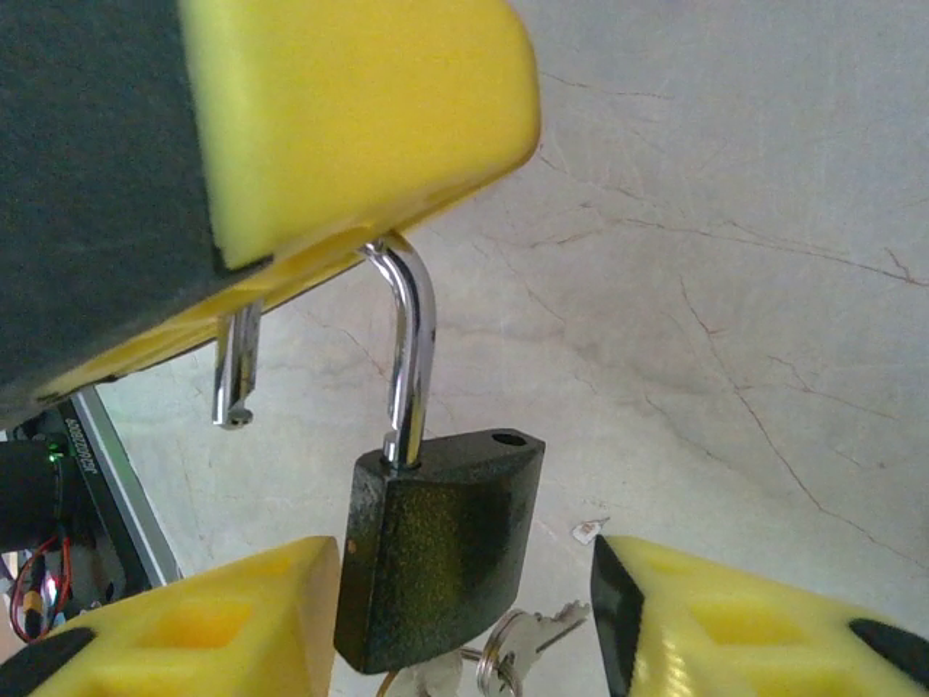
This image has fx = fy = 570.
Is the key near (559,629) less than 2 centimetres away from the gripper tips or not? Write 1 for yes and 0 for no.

0

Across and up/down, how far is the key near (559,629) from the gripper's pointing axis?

1.9 centimetres right / 2.7 centimetres down

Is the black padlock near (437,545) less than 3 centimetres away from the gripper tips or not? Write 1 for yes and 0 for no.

1

